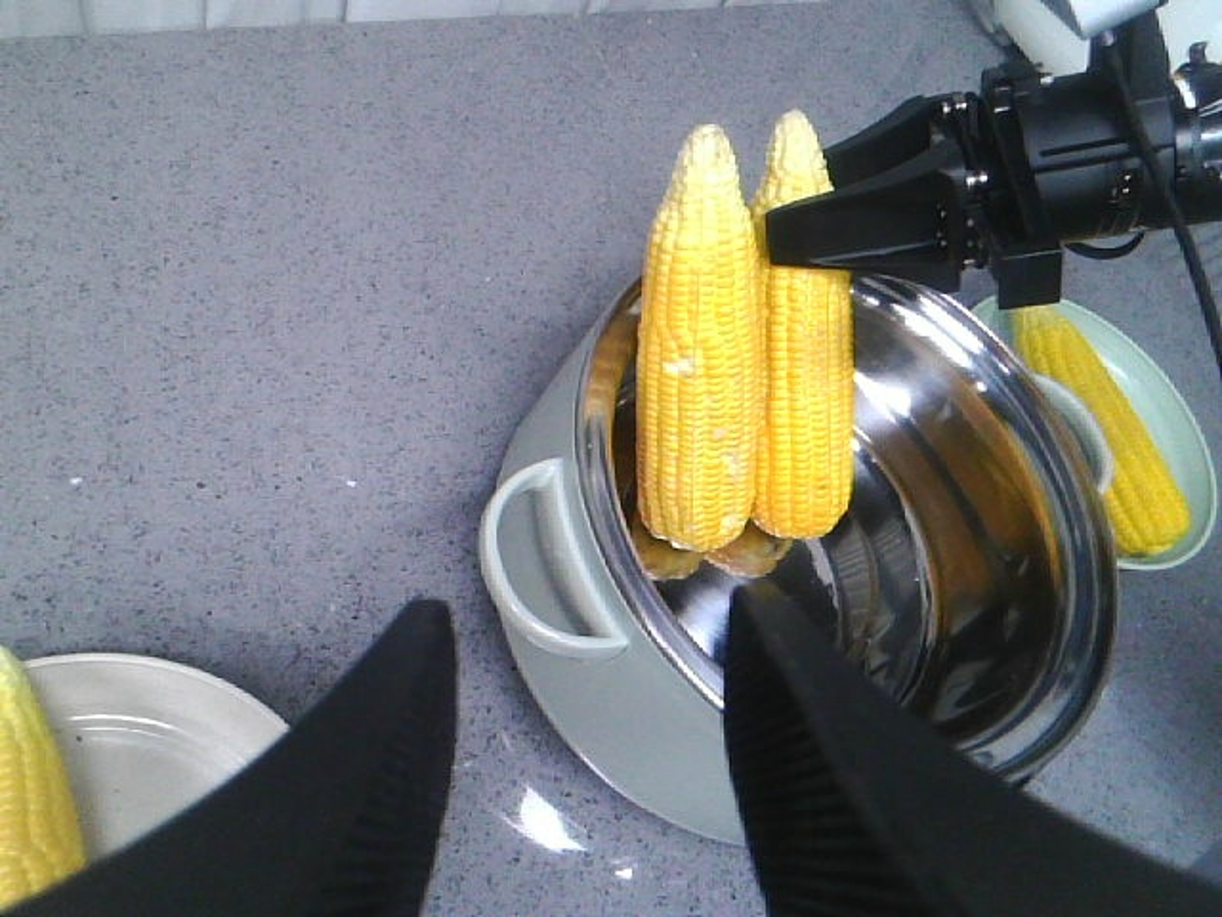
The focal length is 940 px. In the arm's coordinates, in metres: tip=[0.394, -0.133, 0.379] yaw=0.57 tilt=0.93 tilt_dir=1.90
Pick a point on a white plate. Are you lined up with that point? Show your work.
White plate: pixel (149, 730)
Spot straight below the gripper: (323, 859)
Gap right in the picture ~ -0.070 m
Gap up in the picture ~ 0.041 m
Picture right, in the arm's axes = (cos(yaw), sin(yaw)) = (cos(0.57), sin(0.57)) = (0.842, 0.540)
Picture up, in the arm's axes = (-sin(yaw), cos(yaw)) = (-0.540, 0.842)
Move = gap right * picture right + gap up * picture up = -0.070 * (0.842, 0.540) + 0.041 * (-0.540, 0.842) = (-0.081, -0.003) m
New position = tip + move = (0.394, -0.133) + (-0.081, -0.003) = (0.313, -0.136) m
Distance to move = sqrt((-0.081)**2 + (-0.003)**2) = 0.081 m
Lined up (within 0.02 m)? 0.081 >= 0.02, so no
